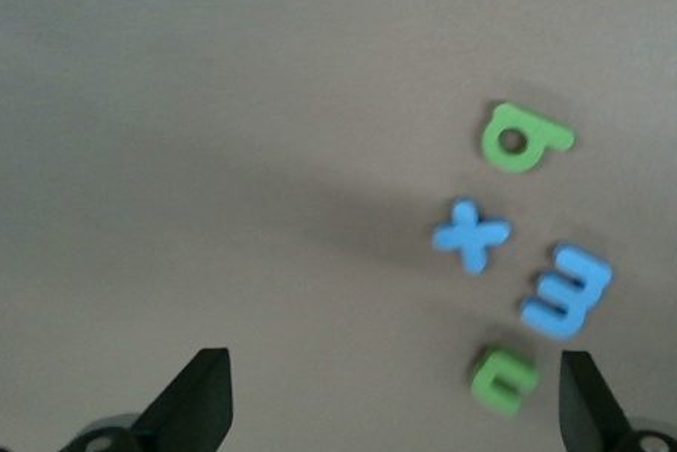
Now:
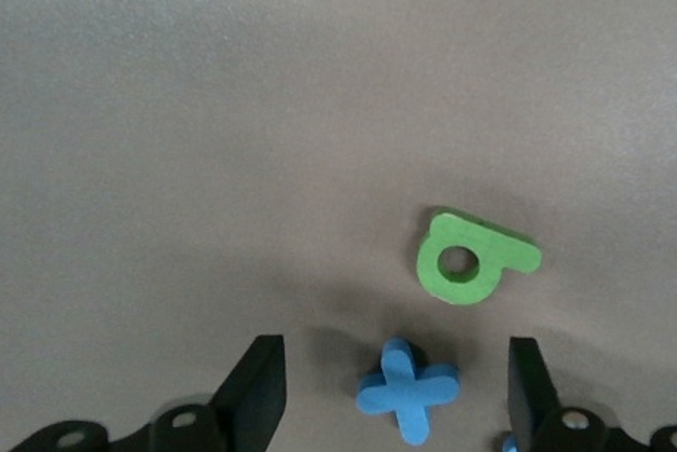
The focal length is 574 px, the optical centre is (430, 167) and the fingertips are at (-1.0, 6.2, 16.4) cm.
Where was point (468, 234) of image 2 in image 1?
[520, 120]
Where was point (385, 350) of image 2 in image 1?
[454, 205]
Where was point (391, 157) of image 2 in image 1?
[465, 62]
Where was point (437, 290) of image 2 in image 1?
[495, 161]
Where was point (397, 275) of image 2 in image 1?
[465, 150]
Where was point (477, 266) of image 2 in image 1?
[526, 144]
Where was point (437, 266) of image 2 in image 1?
[496, 143]
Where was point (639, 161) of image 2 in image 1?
[651, 72]
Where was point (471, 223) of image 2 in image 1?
[523, 112]
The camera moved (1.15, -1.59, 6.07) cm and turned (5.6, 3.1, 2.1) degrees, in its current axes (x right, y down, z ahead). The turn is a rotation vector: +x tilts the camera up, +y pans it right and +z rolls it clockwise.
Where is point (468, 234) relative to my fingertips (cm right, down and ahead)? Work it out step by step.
Same point in image 1: (520, 120)
Lens distortion: small
Corrected for the turn = (520, 120) rotated by (-5.6, -3.1, -2.1) degrees = (487, 174)
Disparity in y = 174 − 234 = -60 px
Pixels from centre = 174 − 167 = 7 px
Depth = (focal length × move down − pixels from centre × move ahead) / disparity = (574 × (-1.59) − 7 × 6.07) / (-60) = (-912.66 − 42.49) / (-60) = -955.15 / (-60) = 15.9 cm
Right of the camera = (x − centre x) × depth / focal length = (468 − 430) × 15.9 / 574 = 1.1 cm
Down from the camera = (y − centre y) × depth / focal length = (234 − 167) × 15.9 / 574 = 1.9 cm
Offset = (right, down, depth) − fingertips = (1.1, 1.9, 15.9) − (-1.0, 6.2, 16.4) = (2.1, -4.3, -0.5) cm
Between the fingers? no
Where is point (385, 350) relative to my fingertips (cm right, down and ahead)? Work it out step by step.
Same point in image 1: (454, 205)
Lens distortion: small
Corrected for the turn = (454, 205) rotated by (-5.6, -3.1, -2.1) degrees = (425, 261)
Disparity in y = 261 − 350 = -89 px
Pixels from centre = 261 − 167 = 94 px
Depth = (focal length × move down − pixels from centre × move ahead) / disparity = (574 × (-1.59) − 94 × 6.07) / (-89) = (-912.66 − 570.58) / (-89) = -1483.24 / (-89) = 16.7 cm
Right of the camera = (x − centre x) × depth / focal length = (385 − 430) × 16.7 / 574 = -1.3 cm
Down from the camera = (y − centre y) × depth / focal length = (350 − 167) × 16.7 / 574 = 5.3 cm
Offset = (right, down, depth) − fingertips = (-1.3, 5.3, 16.7) − (-1.0, 6.2, 16.4) = (-0.3, -0.9, 0.3) cm
Between the fingers? yes
